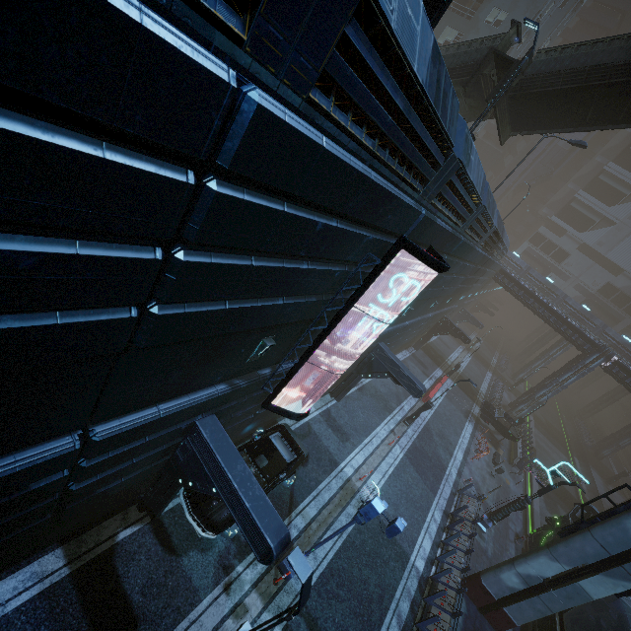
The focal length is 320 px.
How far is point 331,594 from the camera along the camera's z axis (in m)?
11.6

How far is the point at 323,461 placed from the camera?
1596cm

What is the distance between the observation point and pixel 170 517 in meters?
10.5

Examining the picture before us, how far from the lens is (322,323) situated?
9.82 m

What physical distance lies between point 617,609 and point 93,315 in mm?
25277

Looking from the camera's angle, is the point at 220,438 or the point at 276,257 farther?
the point at 220,438

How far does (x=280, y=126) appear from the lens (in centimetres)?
331

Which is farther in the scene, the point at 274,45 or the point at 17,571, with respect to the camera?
the point at 17,571

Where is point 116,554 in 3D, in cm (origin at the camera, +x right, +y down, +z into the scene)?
(-572, 689, 909)

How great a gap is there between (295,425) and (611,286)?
242ft

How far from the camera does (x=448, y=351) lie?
41.5 meters

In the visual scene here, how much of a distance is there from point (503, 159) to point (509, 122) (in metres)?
50.2

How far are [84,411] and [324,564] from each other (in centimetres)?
1159

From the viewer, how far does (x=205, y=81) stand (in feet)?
8.36

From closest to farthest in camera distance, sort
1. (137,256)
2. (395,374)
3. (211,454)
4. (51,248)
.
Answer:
(51,248)
(137,256)
(211,454)
(395,374)

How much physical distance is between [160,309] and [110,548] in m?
9.22

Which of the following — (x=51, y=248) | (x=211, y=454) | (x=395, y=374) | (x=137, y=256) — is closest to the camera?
(x=51, y=248)

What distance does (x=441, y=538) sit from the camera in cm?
1672

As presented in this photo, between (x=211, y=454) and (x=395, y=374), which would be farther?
(x=395, y=374)

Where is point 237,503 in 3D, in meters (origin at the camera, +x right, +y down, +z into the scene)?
(-1.84, 4.41, 7.41)

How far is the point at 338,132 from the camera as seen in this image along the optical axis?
4.53 metres

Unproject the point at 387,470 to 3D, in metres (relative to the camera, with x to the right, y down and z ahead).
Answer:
(4.18, 8.95, 18.19)

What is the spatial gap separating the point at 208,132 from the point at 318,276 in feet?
12.9
